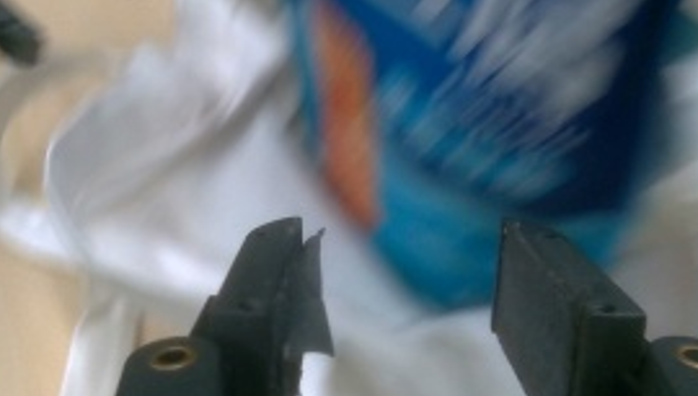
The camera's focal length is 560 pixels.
How far is the snack bag located at [474, 81] from where the picture was taken?
(A) 265mm
(B) 158mm
(B) 158mm

Calculate the distance from pixel [476, 286] to the snack bag located at [474, 81].
(A) 44mm
(B) 79mm
(B) 79mm

Pixel [293, 242] is how far from the tote cloth located at [177, 172]?
(A) 653mm
(B) 353mm
(C) 191mm
(C) 191mm

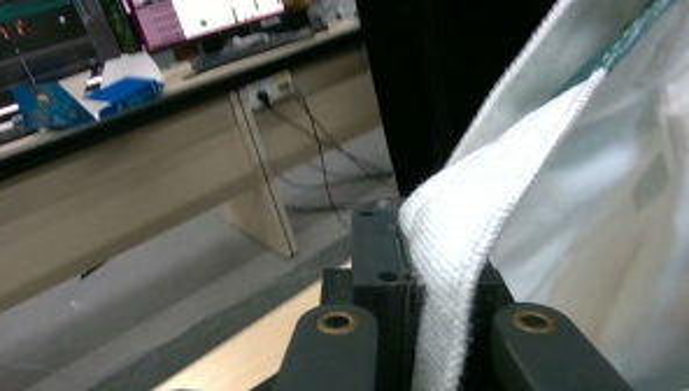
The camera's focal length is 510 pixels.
How far is pixel [10, 59] from where the picture was taken?
(A) 595mm
(B) 1942mm
(C) 329mm
(D) 1075mm
(B) 1942mm

Calculate the distance from pixel [192, 133] to pixel [359, 152].
(A) 1192mm
(B) 1749mm
(C) 812mm
(D) 2568mm
(C) 812mm

Pixel [145, 271] is how far from pixel [143, 40]?
(A) 963mm
(B) 1432mm
(A) 963mm

